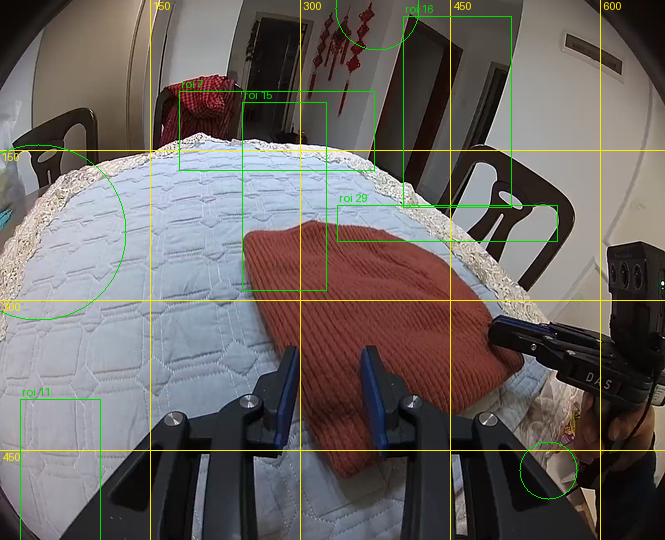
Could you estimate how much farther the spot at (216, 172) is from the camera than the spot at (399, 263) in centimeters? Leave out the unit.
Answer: 14.9
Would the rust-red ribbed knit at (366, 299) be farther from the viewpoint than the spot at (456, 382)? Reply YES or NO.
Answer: YES
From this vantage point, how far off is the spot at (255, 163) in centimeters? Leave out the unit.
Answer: 41.6
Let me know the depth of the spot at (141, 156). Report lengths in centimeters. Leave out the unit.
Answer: 40.0
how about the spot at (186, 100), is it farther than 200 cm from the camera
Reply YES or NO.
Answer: NO
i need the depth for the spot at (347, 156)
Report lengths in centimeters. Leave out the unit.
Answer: 59.1
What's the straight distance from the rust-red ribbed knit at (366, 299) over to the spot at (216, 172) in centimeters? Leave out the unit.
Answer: 34.8
